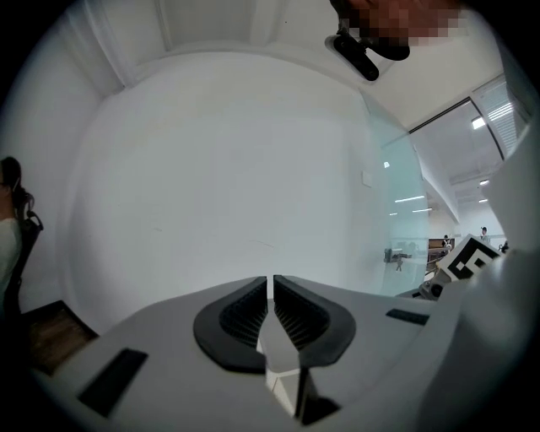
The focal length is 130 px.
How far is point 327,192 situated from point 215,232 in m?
0.55

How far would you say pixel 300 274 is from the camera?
0.54 m

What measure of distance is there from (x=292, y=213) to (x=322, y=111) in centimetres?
71.3

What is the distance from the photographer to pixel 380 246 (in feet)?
2.13

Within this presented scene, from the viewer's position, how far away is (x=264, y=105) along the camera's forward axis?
0.58 metres

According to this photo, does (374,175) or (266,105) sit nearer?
(266,105)

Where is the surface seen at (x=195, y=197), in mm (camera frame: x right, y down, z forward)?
(-313, -72, 482)

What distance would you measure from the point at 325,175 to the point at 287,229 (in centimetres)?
34.2

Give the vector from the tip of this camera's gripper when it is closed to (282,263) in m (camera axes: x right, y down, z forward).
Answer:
(0.042, 0.156, 0.419)

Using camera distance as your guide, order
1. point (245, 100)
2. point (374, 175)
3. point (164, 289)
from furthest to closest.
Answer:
point (374, 175) → point (245, 100) → point (164, 289)

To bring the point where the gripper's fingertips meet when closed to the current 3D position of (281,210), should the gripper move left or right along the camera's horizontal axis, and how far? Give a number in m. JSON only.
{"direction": "right", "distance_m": 0.038}

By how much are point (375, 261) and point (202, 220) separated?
0.98 m

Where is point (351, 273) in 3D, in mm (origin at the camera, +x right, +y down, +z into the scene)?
(441, 321, 593)

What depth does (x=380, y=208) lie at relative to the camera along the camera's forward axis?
66.7 cm

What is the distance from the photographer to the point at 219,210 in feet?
1.63

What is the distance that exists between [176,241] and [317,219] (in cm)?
62.7

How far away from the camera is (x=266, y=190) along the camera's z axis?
0.54 metres

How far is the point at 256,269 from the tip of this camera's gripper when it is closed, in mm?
439

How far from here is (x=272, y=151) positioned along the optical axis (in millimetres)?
563

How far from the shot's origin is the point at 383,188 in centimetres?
68.2

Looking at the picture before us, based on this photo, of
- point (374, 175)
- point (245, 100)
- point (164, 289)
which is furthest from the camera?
point (374, 175)

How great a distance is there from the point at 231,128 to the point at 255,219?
0.46m

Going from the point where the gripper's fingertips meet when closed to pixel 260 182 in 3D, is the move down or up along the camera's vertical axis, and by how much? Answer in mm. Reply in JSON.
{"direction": "up", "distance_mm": 194}

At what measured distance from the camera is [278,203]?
0.55 metres

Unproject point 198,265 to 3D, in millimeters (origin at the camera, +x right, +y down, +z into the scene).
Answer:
(-297, 207, 465)

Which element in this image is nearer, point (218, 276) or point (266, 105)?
point (218, 276)
